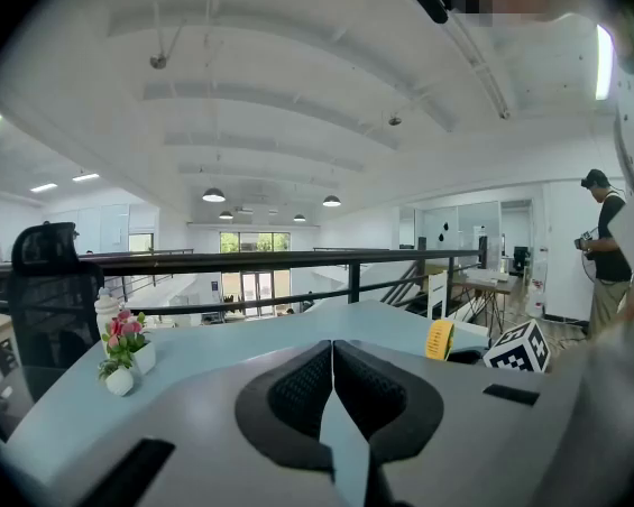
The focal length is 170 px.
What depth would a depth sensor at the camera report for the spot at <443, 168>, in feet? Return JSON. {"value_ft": 9.7}
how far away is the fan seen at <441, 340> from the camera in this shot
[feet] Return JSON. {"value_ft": 0.8}
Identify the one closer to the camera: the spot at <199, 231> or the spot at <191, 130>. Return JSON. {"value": "spot at <191, 130>"}
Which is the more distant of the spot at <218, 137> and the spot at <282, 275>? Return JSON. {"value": "spot at <282, 275>"}
